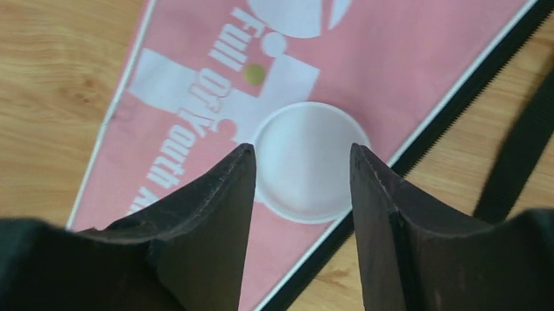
- camera to the pink cover at x=340, y=3 distance pls
[cm] Digits only.
= 19.7
- Forward distance along the tool axis, fingertips to the black strap at x=531, y=131? [cm] Digits only.
= 3.7
- Which direction and how far sideways to align the fingertips with the black strap at x=531, y=131? [cm] Digits only. Count left as positive.
= -12.9
- Is the pink cover at x=340, y=3 positioned to the left or right of the gripper in this frame?
= right
